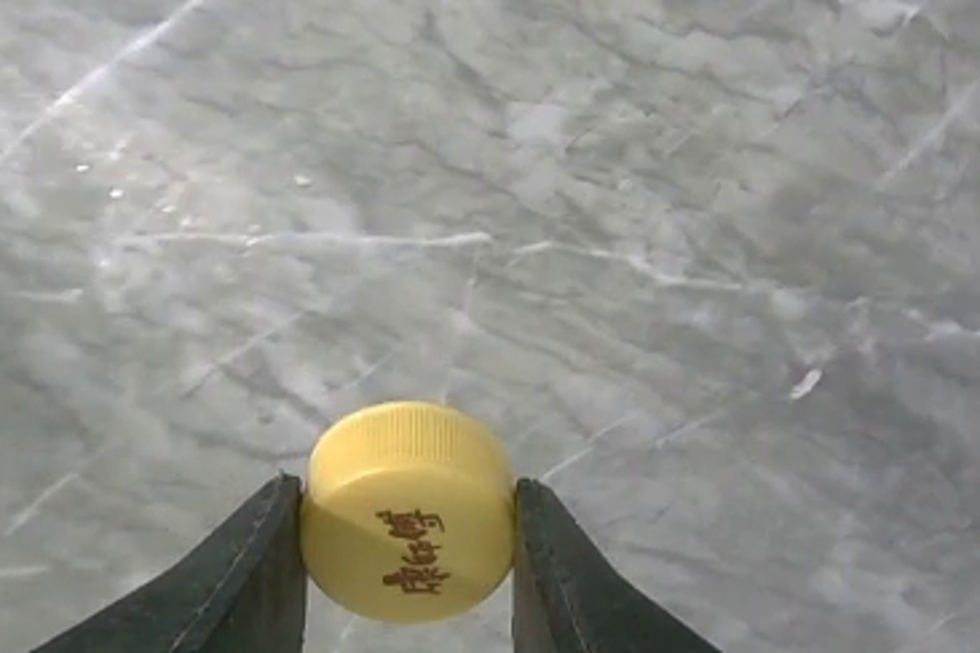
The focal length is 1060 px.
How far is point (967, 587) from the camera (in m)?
0.26
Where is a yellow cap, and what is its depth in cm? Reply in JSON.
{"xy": [411, 483], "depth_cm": 13.5}
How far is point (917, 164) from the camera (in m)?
0.23
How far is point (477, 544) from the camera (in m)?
0.14
